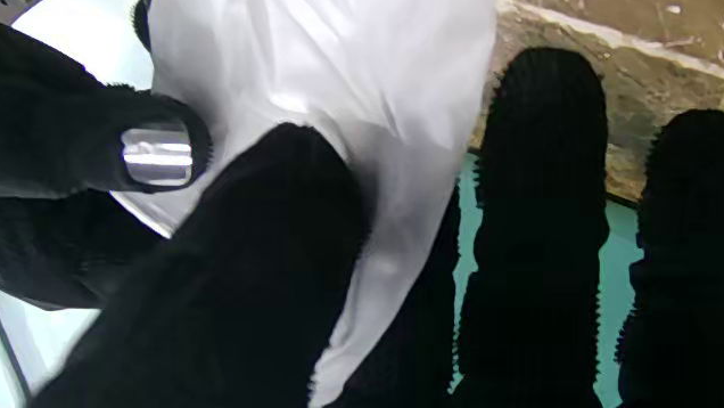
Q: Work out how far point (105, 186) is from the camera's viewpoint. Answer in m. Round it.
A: 0.15 metres, roughly.
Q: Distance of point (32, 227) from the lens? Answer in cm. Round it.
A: Estimated at 18 centimetres.
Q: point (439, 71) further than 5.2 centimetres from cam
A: Yep.
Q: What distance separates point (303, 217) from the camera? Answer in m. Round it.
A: 0.08 metres, roughly.
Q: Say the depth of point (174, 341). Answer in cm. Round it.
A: 7 centimetres or so.
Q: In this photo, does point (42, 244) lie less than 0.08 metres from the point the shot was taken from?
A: Nope.
